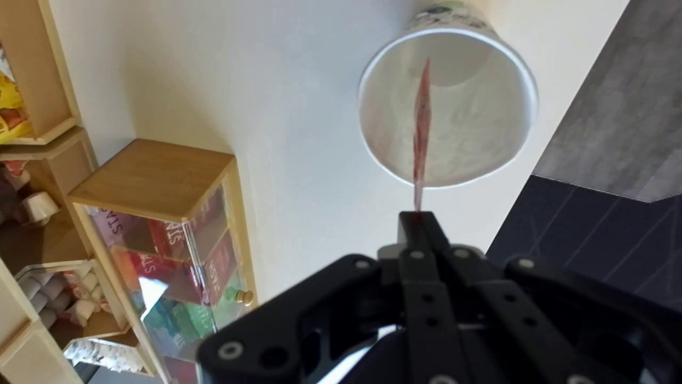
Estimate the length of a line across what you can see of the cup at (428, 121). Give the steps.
Physical span ≈ 9.2 cm
Edges: (383, 167), (506, 44)
Span in the image = √((506 − 383)² + (167 − 44)²) = 174 px
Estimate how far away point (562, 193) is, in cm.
128.2
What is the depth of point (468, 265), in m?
0.121
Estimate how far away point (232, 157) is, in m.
0.386
